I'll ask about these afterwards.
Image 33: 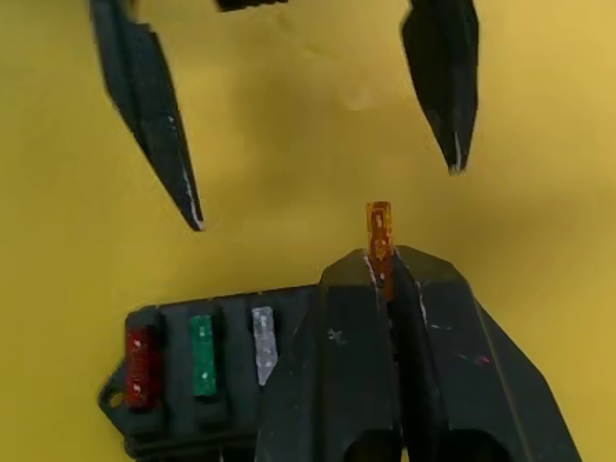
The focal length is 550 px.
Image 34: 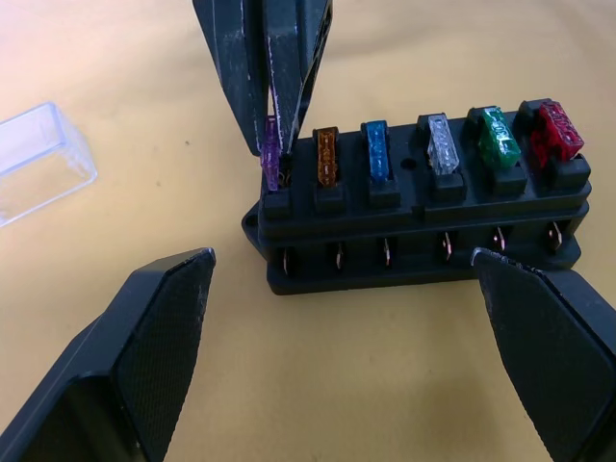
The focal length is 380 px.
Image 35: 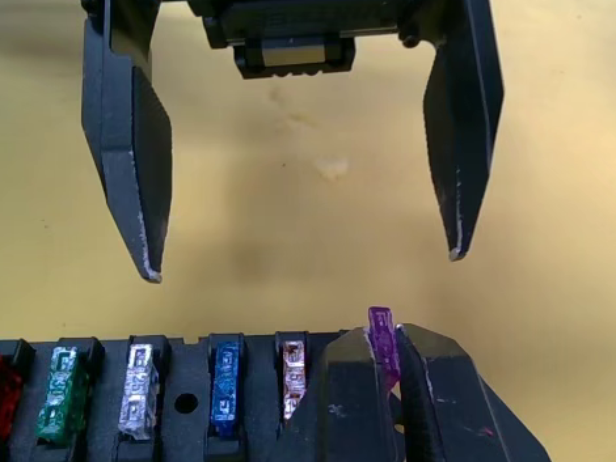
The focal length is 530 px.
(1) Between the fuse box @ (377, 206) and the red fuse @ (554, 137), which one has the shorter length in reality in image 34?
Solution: The red fuse
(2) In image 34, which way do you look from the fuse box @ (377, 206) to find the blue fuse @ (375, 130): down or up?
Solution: Up
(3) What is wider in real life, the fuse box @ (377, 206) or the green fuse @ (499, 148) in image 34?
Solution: The fuse box
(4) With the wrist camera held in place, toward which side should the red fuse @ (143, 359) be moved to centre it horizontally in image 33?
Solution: Right
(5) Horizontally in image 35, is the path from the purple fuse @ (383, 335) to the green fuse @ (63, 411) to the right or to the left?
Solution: Left
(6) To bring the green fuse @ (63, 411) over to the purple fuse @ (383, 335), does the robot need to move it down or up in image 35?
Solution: Up
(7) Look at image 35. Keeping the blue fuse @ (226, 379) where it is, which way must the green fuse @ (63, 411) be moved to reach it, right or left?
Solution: Right
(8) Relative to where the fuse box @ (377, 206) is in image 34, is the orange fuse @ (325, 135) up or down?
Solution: Up
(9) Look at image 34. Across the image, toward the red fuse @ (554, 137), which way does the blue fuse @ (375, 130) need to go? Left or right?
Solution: Right
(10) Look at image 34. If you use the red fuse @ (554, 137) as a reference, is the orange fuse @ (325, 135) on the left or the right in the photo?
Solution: Left
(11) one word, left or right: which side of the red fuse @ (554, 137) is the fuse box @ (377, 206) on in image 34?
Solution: Left
